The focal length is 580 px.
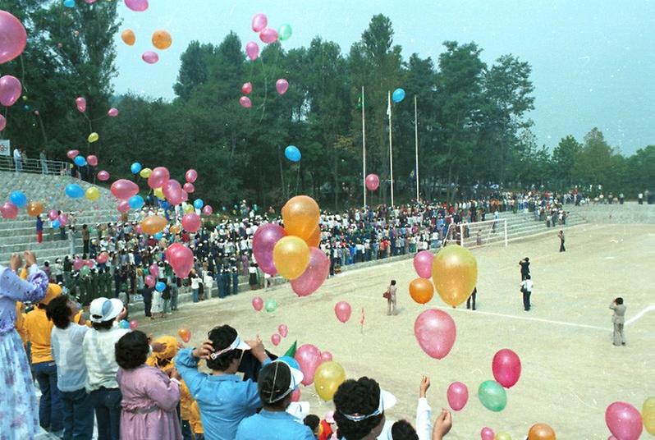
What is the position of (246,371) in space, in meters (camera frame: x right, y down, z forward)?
(-0.42, 0.78, 2.98)

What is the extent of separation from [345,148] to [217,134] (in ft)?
28.3

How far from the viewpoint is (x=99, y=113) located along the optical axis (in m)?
29.3

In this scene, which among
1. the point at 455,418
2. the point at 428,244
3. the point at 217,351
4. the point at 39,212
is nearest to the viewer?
the point at 217,351

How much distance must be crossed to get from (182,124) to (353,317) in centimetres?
1918

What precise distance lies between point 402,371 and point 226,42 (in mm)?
46250

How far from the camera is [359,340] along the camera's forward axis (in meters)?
11.4

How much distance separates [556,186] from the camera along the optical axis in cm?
5144

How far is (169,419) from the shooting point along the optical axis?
10.4 feet

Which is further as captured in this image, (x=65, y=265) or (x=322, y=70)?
(x=322, y=70)

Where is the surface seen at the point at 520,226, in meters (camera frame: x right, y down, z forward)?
(10.62, 0.38, 31.81)

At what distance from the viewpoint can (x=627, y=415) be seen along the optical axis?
4.62 meters

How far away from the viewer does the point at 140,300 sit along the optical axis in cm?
1535

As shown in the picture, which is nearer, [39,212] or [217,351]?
[217,351]

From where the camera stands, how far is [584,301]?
14.2m

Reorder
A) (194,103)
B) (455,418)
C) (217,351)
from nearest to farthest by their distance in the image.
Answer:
1. (217,351)
2. (455,418)
3. (194,103)

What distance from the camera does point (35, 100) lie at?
2370 centimetres

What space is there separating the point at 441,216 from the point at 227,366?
1002 inches

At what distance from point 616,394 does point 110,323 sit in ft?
23.3

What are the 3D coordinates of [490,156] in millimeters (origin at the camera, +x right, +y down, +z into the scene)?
(12727, -4969, 45250)

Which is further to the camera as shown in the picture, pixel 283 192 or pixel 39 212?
pixel 283 192

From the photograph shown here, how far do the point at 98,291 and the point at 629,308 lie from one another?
41.4 ft

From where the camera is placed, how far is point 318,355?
18.8 ft
